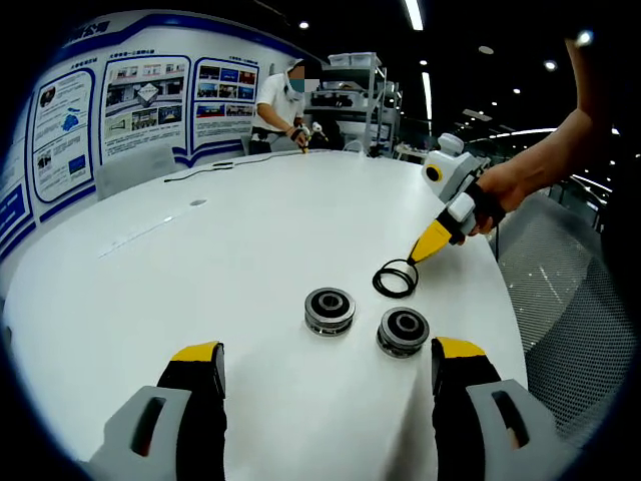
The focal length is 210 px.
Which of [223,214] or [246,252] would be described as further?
[223,214]

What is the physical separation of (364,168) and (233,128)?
2027 mm

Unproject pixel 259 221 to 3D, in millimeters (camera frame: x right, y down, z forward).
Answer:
(-107, -40, 337)

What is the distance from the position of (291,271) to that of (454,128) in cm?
595.5

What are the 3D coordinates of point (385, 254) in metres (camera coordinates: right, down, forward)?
(0.081, 0.011, 0.278)

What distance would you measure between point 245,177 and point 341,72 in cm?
230.3

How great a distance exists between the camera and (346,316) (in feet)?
0.521

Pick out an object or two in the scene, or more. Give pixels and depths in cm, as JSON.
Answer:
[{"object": "person", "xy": [271, 106], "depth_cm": 118.8}]

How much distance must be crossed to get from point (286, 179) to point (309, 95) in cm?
237.4

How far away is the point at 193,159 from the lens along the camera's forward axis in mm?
1817

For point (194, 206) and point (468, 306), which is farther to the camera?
point (194, 206)

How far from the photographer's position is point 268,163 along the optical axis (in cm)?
87.2

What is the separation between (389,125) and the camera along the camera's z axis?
119.93 inches

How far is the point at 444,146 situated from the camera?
0.240 meters

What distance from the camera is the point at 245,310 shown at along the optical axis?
17.6 centimetres

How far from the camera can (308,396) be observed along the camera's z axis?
0.115m

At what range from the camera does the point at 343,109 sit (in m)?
2.057

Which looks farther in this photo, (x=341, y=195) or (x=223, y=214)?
(x=341, y=195)
